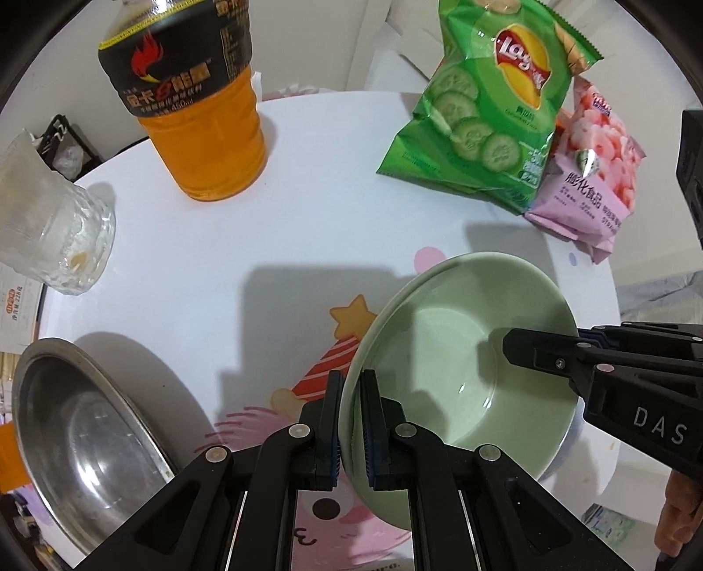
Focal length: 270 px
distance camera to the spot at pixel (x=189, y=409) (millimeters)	137
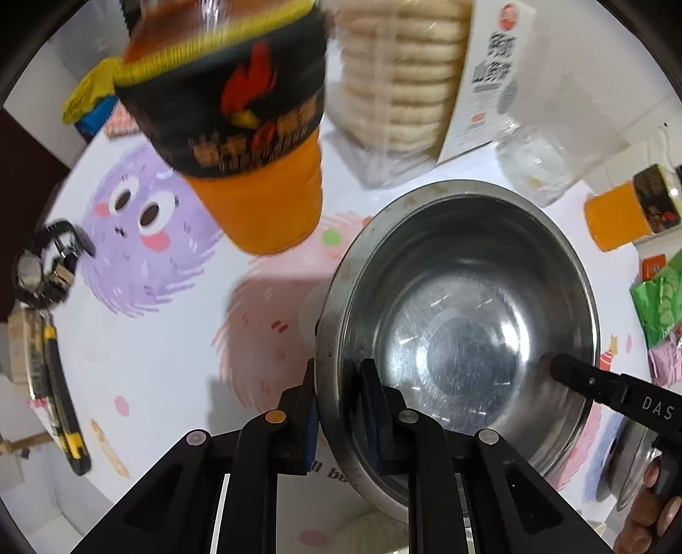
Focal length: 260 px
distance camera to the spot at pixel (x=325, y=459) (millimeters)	142
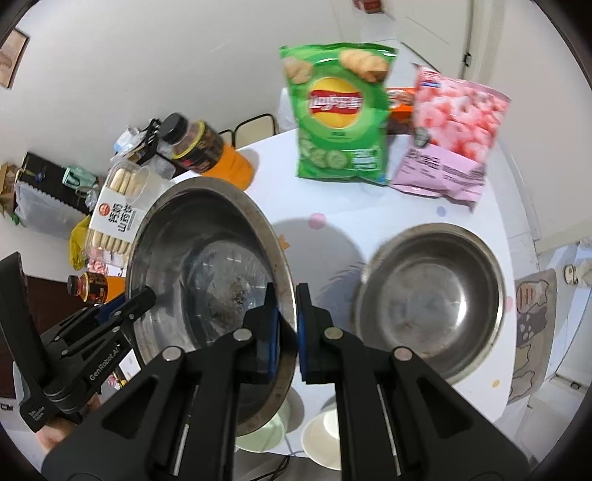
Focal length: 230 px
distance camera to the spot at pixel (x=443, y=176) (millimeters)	208
